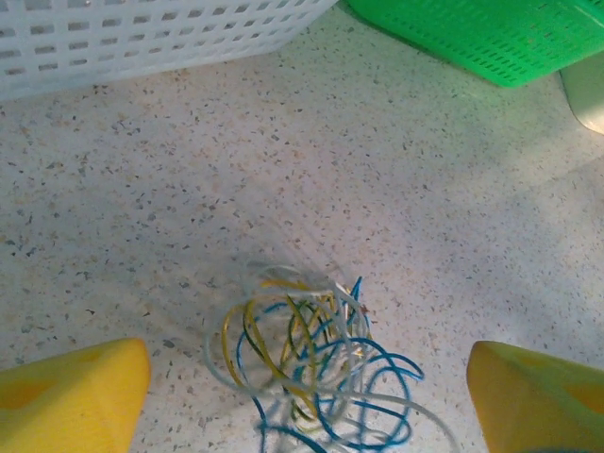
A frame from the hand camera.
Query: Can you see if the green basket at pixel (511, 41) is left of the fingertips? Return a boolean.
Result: false
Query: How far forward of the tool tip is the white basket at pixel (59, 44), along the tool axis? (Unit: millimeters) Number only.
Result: 71
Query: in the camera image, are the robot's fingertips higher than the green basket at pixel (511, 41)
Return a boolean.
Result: false
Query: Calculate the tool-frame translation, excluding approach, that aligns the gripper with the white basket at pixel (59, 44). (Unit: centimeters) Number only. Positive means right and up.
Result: [-8.6, 7.2]
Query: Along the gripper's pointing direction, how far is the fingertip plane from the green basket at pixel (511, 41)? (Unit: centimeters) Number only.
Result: 22.8
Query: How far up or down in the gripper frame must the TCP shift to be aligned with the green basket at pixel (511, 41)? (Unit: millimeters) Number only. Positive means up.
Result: 72
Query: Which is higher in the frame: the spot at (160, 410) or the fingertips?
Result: the fingertips
